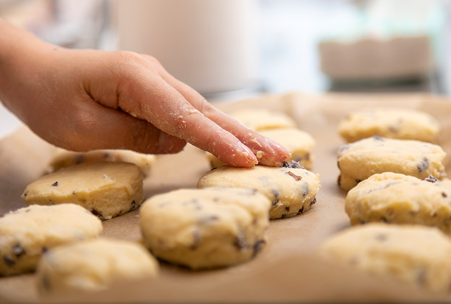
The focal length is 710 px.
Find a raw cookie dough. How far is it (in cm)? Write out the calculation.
Position in the image: (205, 226)
Opposite edges: (140, 228), (267, 223)
Size in pixels = √((267 − 140)² + (228 − 223)²) = 127 px
Actual size ≈ 5.9 cm
Depth = focal length × actual size / size in pixels = 710 × 5.9 / 127 = 33.0 cm
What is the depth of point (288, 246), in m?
0.358
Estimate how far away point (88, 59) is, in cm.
42.7
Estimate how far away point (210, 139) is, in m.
0.400
